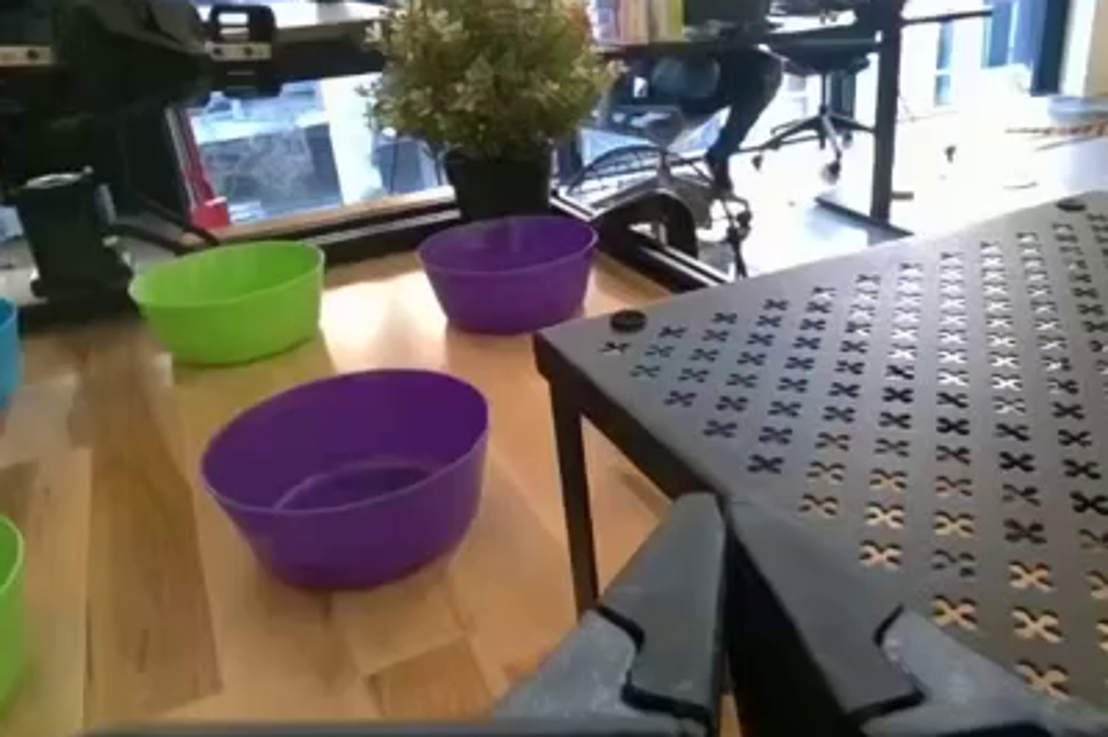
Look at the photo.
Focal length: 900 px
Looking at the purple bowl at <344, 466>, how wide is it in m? 0.11
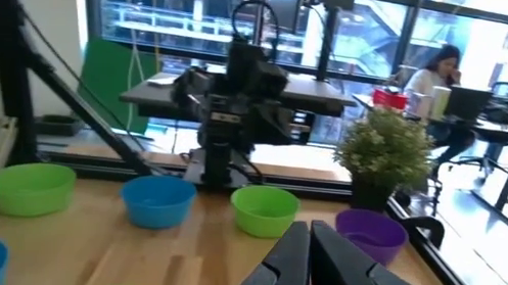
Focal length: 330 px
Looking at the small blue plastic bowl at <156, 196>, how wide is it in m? 0.10
